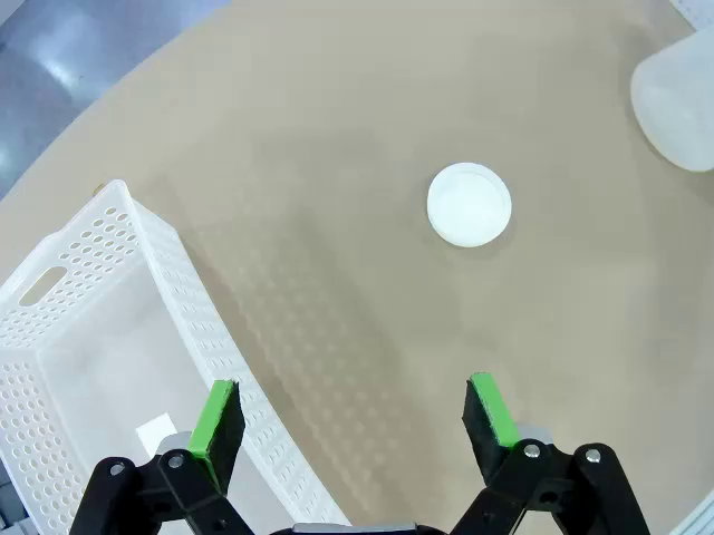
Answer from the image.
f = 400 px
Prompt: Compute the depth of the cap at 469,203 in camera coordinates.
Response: 9.8 in

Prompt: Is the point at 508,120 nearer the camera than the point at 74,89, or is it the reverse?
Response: The point at 508,120

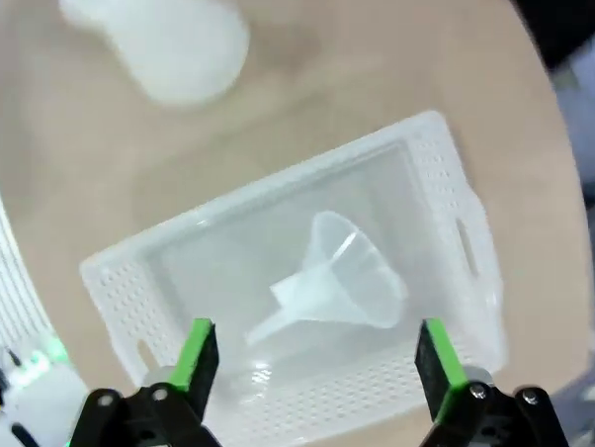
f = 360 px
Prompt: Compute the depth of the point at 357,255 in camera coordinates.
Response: 12.3 in

